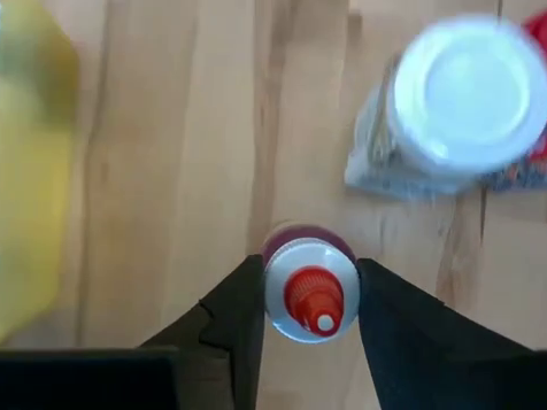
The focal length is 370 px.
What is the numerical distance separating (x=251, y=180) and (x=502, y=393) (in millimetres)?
179

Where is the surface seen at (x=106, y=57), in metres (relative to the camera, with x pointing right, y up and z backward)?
(-0.101, 0.089, -0.224)

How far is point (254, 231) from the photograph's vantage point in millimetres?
214

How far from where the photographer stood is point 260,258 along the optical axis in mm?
106

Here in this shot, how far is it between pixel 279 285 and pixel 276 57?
162 millimetres

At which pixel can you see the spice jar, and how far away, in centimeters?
(469, 99), 10.4 centimeters

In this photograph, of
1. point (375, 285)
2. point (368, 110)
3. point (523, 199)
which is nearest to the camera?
point (375, 285)

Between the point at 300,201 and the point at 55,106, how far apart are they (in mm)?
145

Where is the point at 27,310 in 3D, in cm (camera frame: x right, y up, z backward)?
(-12.6, -5.4, -18.9)

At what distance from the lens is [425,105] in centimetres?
10.5

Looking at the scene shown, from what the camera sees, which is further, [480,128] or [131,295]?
[131,295]

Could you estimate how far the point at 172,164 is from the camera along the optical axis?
0.218 m

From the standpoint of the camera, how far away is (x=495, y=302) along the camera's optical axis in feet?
0.671

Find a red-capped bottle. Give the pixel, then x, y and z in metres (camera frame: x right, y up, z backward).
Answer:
[307,299], at (0.008, -0.023, -0.089)

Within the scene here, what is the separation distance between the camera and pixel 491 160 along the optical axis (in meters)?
0.104

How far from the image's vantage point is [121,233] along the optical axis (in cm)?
21.8

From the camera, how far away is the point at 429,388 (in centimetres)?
6.3

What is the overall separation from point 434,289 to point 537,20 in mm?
136

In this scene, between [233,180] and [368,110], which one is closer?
[368,110]
